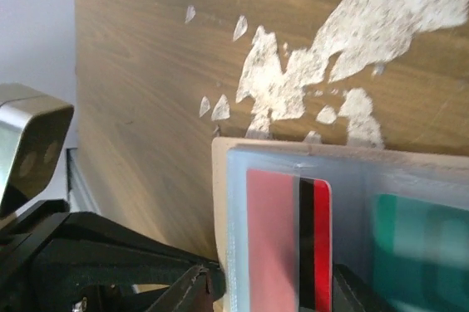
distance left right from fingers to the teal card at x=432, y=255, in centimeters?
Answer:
right by 3.9cm
